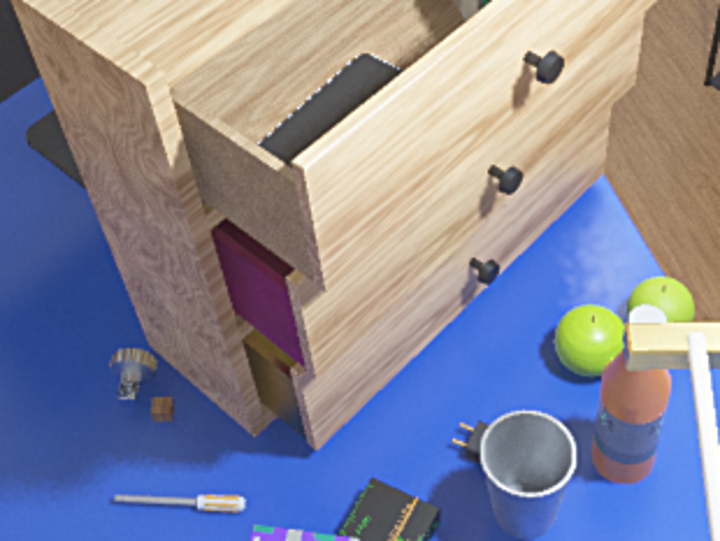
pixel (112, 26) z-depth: 81.7 cm
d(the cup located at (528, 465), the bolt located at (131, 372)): 41.7 cm
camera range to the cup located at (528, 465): 108.4 cm
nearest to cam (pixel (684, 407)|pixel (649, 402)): pixel (649, 402)
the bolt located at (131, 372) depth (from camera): 118.6 cm
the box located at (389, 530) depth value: 106.1 cm
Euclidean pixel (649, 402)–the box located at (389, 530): 26.6 cm
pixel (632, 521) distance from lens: 107.7 cm
